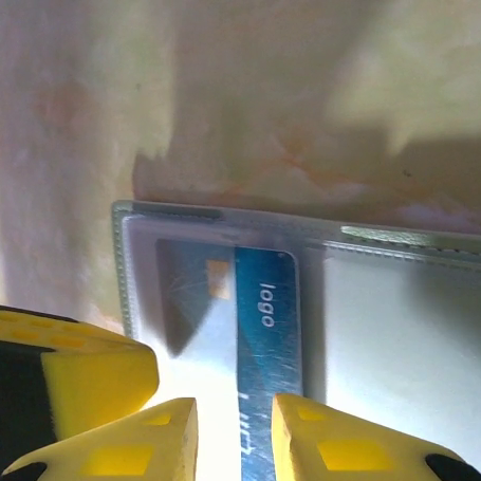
Poking the card holder at (431,343) so it moves away from the image's vertical centre line: left or right side?
A: left
B: right
A
If the image were mirrored left to right before planning, on which side, right or left, would the card holder at (431,343) appear?
A: right
B: left
B
